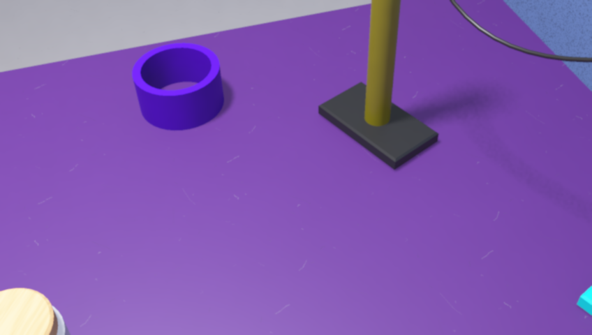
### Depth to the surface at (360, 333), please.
Approximately 21.5 inches.

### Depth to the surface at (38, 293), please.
Approximately 18.4 inches.

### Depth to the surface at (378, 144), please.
Approximately 26.9 inches.

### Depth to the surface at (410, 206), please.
Approximately 25.3 inches.

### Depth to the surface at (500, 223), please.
Approximately 24.6 inches.

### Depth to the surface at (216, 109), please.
Approximately 29.0 inches.

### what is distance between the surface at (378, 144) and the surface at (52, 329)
14.2 inches

